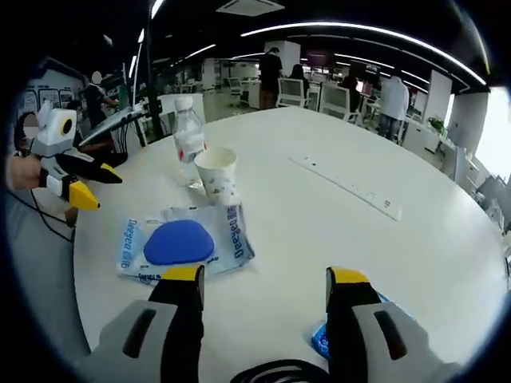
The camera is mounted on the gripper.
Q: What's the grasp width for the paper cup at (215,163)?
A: 5.5 centimetres.
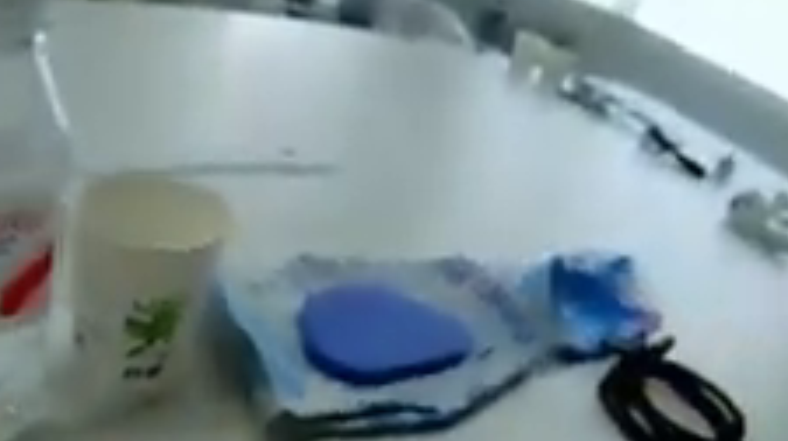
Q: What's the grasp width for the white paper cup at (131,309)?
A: 5.3 centimetres.
